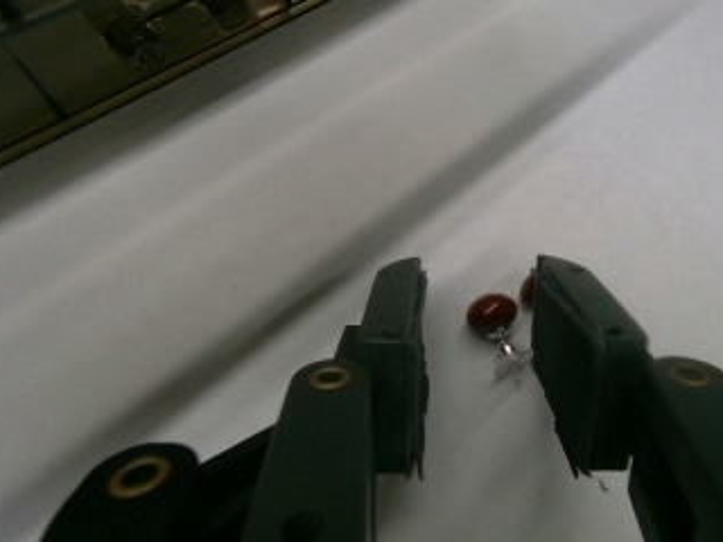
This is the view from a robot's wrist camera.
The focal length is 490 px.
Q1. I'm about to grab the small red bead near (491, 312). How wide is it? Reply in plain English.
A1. The estimated width of the small red bead near (491, 312) is 1.1 cm.

